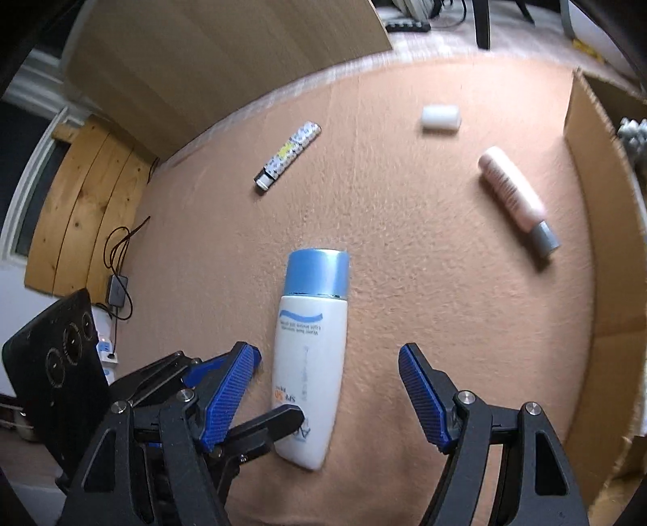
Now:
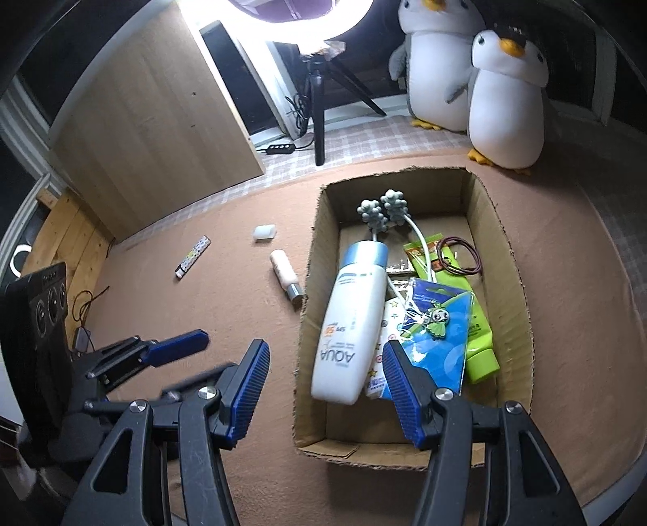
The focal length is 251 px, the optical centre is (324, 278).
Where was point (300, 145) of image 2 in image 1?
[436, 25]
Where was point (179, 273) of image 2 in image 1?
[263, 182]
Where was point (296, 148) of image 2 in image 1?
[432, 27]
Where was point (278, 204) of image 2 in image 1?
[443, 82]
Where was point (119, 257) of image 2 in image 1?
[165, 176]
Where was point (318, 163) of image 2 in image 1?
[482, 46]
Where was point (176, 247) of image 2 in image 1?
[253, 145]
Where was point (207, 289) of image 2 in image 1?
[328, 206]
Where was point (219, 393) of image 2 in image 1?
on the gripper
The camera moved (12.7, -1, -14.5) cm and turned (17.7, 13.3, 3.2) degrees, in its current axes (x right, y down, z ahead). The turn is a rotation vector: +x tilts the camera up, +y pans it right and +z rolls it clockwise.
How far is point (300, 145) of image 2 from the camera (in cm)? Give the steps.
Same point in image 1: (436, 25)
Lens distortion: too large to triangulate
Estimated depth ≈ 44.4 cm
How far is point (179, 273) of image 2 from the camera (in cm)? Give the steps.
Same point in image 1: (263, 182)
Lens distortion: too large to triangulate
Estimated depth ≈ 36.3 cm
